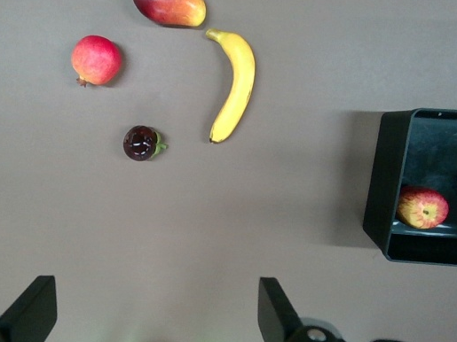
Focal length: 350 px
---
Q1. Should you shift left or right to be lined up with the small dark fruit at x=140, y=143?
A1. Left

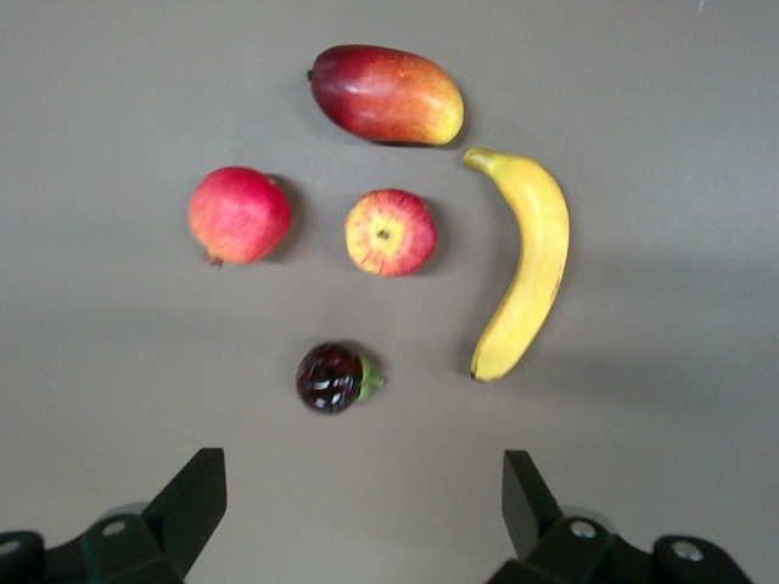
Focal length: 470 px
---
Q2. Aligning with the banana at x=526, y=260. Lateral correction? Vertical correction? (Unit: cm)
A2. Right by 11 cm / up by 7 cm

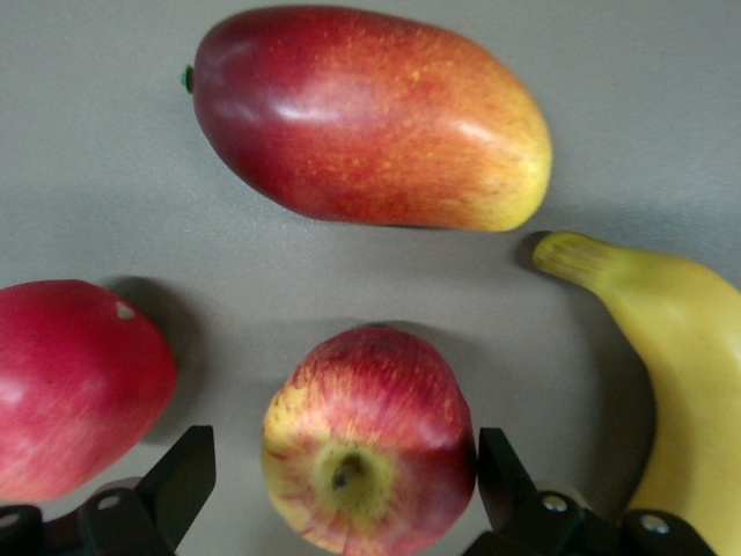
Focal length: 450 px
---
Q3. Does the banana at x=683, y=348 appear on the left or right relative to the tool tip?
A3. Right

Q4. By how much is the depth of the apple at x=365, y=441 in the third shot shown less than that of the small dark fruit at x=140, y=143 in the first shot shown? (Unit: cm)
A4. 45 cm

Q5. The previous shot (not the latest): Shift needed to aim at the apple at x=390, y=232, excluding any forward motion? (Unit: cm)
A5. Right by 1 cm / up by 9 cm

